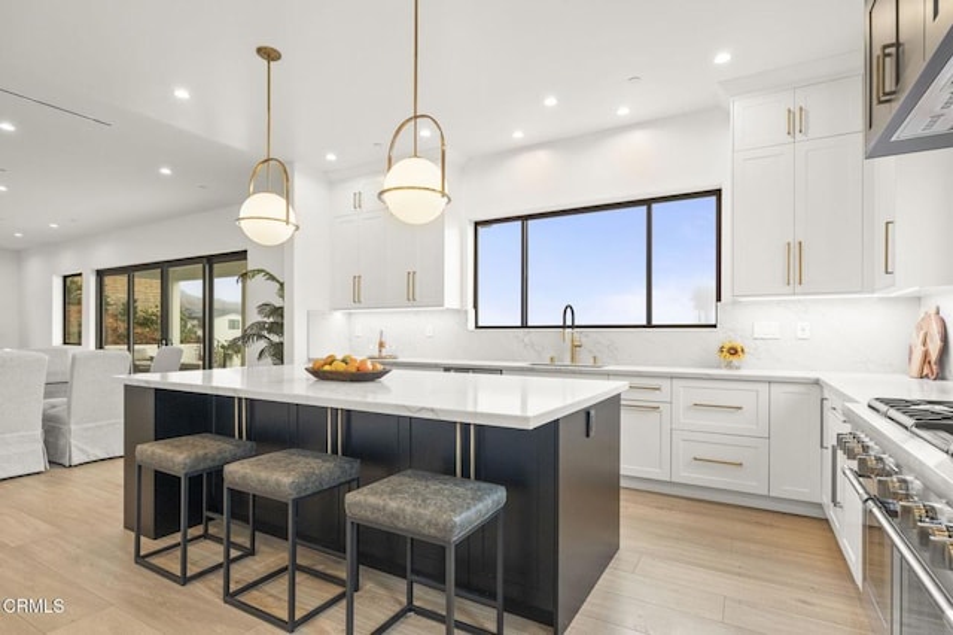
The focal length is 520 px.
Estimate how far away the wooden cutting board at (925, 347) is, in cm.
284.6
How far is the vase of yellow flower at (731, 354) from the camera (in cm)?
368.0
